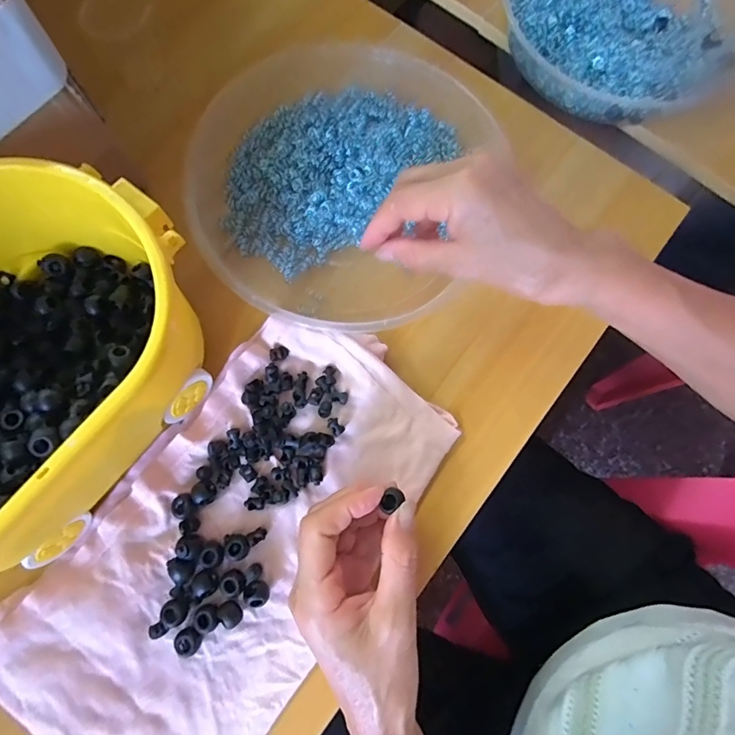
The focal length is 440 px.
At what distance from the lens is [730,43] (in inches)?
14.74

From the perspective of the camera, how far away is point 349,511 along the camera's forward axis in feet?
0.80

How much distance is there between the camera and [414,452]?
0.30m

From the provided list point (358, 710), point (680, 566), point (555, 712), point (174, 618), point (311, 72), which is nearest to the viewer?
point (358, 710)

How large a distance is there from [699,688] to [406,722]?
0.564 ft

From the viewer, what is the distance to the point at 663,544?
44.5cm

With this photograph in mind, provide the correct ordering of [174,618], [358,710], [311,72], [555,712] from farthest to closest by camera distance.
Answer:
[311,72], [555,712], [174,618], [358,710]

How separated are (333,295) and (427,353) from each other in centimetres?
8.4

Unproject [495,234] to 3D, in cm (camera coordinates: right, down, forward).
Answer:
(7.0, -7.3, 24.2)

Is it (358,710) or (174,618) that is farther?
(174,618)

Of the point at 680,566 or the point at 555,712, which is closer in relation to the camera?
the point at 555,712

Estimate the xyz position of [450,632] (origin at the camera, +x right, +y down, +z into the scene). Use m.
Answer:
(0.097, 0.309, 0.517)

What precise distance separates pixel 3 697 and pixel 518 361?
0.39 meters

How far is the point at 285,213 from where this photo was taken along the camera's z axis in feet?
1.12

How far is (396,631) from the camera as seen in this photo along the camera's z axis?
230mm

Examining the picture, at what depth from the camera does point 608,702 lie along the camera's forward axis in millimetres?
298

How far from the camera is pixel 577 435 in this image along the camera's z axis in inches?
34.24

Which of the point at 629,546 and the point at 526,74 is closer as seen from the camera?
the point at 526,74

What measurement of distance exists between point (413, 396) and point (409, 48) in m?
0.31

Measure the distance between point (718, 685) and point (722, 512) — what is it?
0.18 meters

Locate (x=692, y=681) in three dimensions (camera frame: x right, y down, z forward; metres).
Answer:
(0.191, 0.184, 0.260)

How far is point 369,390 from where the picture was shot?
0.31 meters

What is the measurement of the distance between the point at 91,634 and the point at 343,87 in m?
0.44
